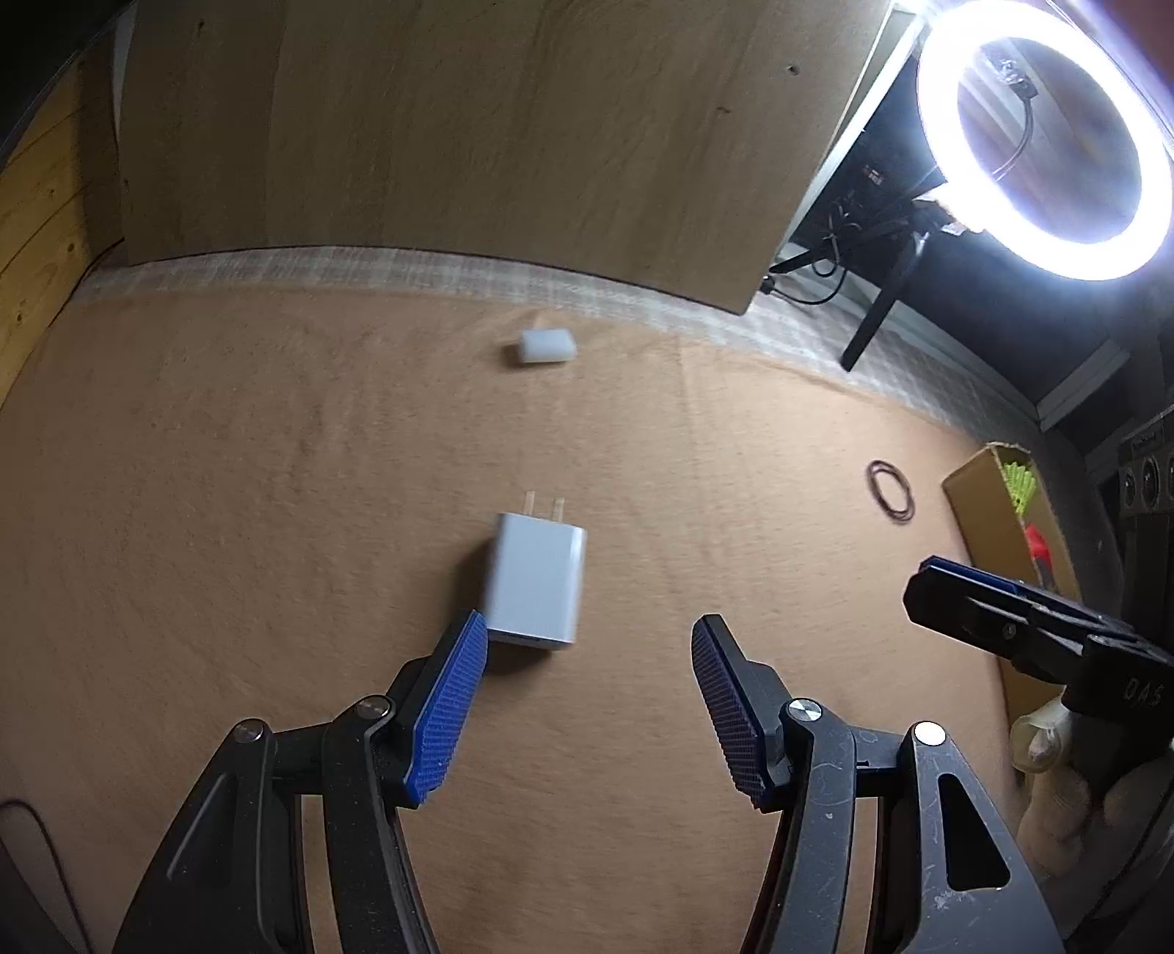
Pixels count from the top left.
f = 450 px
Query: For grasp planning: is the width of the white plug charger less than 8.4 centimetres?
Result: Yes
Query: What should the robot do to move the wooden board seen at (455, 133) to where the small white block seen at (547, 345) is? Give the distances along the camera's left/right, up/down and forward/back.
Result: 6.1 centimetres to the right / 14.5 centimetres down / 3.2 centimetres forward
Query: Measured from the camera's view, what's the offset of the white plug charger seen at (538, 580) from the wooden board seen at (455, 133) in left/right, up/down and forward/back?
Result: 6.5 centimetres to the right / 25.9 centimetres down / 4.1 centimetres back
